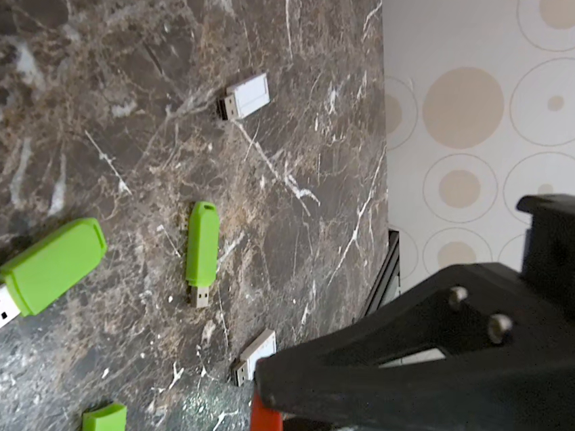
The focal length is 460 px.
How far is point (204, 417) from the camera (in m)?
0.282
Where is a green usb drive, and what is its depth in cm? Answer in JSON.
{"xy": [64, 257], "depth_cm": 17.1}
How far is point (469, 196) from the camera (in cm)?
69.1
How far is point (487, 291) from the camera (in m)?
0.131
